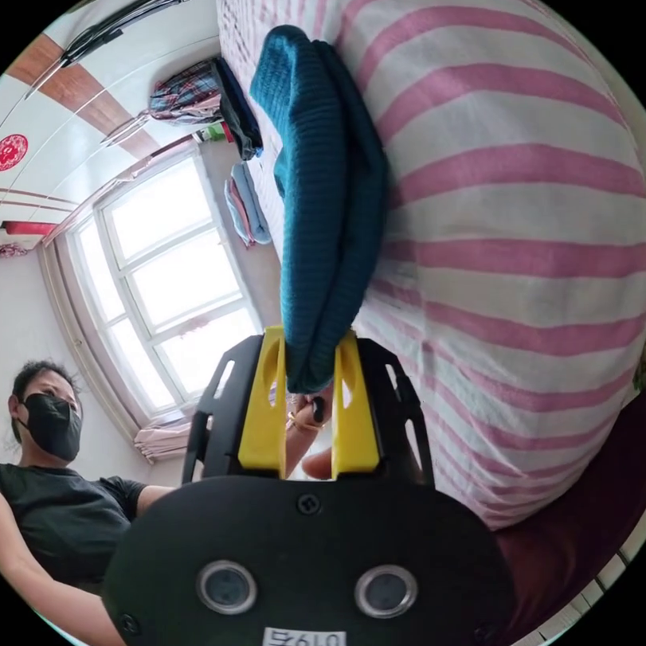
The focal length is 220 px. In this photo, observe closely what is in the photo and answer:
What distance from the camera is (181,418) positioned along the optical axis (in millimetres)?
2073

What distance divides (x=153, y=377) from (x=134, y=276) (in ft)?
3.957

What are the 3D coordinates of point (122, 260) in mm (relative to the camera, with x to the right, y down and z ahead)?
(-2006, -653, 1642)

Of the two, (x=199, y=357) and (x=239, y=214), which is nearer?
(x=239, y=214)

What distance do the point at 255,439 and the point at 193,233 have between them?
2215 mm

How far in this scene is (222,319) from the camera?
2084 mm

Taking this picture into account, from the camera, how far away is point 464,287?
6.1cm

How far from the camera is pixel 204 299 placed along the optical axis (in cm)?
204.5

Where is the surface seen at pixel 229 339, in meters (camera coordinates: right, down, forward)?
(-0.961, 0.167, 2.179)

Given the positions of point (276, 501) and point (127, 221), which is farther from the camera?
point (127, 221)

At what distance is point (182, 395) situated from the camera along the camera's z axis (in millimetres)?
2275

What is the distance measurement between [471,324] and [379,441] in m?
0.048

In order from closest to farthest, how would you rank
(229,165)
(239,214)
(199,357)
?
(239,214) < (229,165) < (199,357)

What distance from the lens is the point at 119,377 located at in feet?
6.280

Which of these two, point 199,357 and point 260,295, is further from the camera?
point 199,357

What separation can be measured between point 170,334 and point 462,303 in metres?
2.536

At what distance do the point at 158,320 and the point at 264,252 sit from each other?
4.659 ft

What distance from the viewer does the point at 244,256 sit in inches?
68.48

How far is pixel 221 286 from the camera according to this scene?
2.035m

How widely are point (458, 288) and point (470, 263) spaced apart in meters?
0.011

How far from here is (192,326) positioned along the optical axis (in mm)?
2014

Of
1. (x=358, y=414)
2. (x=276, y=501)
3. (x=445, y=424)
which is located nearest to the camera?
(x=276, y=501)

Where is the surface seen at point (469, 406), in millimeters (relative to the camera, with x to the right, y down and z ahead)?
(60, 33, 76)
